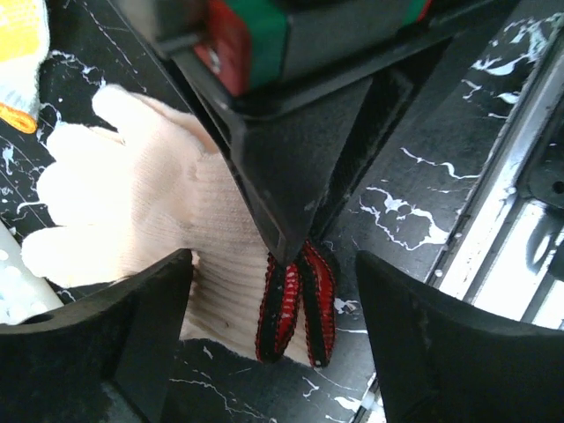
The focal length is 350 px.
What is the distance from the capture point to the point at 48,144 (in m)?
0.224

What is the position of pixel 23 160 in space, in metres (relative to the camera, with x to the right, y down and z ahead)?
(-0.181, -0.039, 0.245)

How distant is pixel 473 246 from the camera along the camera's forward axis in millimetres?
185

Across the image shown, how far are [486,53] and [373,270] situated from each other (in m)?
0.152

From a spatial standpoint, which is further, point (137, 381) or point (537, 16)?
point (537, 16)

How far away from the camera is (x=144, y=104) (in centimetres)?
21.1

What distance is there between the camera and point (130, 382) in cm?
8.8

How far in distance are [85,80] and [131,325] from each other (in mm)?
217

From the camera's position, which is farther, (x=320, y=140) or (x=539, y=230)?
(x=539, y=230)

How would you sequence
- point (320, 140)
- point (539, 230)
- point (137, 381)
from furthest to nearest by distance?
1. point (539, 230)
2. point (137, 381)
3. point (320, 140)

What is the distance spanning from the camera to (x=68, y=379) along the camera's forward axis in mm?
63

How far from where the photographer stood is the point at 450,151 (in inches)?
7.49

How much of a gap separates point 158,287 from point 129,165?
12.3cm

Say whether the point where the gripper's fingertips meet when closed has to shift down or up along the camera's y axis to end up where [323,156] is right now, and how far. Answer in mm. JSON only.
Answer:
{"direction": "up", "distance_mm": 30}

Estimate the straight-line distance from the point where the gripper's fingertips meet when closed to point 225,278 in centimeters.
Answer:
2.9

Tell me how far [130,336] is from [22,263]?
18.9 centimetres

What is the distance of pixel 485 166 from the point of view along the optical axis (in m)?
0.186

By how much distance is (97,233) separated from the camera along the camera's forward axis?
0.700 feet

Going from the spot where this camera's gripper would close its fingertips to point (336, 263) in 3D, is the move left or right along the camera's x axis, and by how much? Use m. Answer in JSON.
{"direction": "right", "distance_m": 0.036}

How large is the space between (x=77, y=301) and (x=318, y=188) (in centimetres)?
6.6

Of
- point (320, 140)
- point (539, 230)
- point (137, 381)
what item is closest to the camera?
point (320, 140)

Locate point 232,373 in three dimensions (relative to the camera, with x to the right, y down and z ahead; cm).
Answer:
(-2.6, 9.5, 20.6)

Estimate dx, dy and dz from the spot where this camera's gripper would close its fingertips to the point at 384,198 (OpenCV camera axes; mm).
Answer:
(63, -28, 46)

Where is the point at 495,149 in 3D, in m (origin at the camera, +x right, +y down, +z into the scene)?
(0.120, -0.036, 0.186)

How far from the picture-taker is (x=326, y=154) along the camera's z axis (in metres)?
0.066

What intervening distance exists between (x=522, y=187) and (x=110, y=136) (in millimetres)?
242

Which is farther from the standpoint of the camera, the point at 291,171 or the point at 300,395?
the point at 300,395
